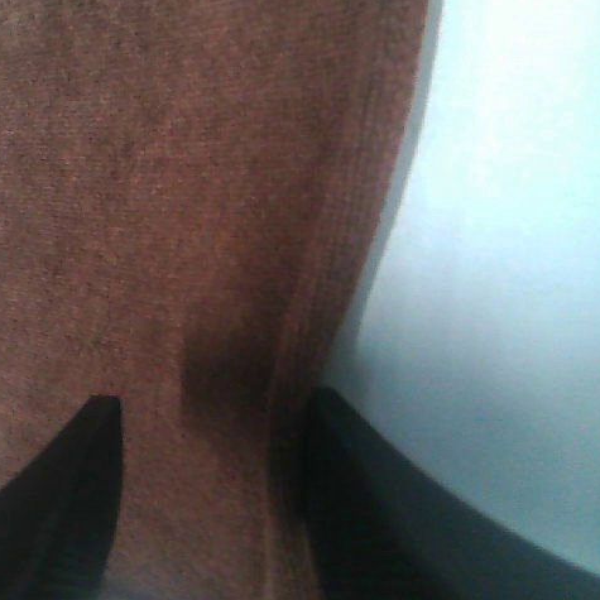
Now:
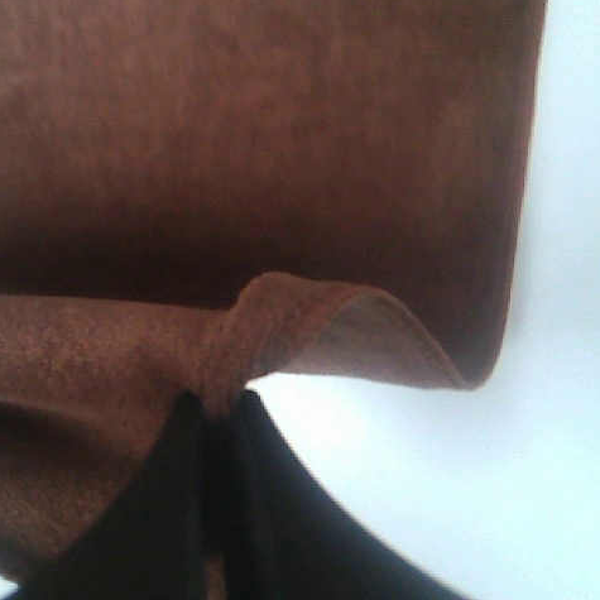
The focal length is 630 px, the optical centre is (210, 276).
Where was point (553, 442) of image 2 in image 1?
out of view
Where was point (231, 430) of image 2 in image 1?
on the gripper
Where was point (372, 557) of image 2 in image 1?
on the gripper
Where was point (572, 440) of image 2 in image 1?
out of view
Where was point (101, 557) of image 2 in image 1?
on the gripper
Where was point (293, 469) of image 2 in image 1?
on the gripper
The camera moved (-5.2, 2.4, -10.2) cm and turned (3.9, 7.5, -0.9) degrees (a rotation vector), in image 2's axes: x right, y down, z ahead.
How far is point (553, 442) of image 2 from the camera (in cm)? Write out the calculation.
In image 1: out of view, so can't triangulate
Depth by eye ≈ 20.2 cm
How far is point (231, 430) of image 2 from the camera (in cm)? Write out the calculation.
In image 1: it moves with the camera, so can't triangulate
Depth by eye ≈ 10.1 cm
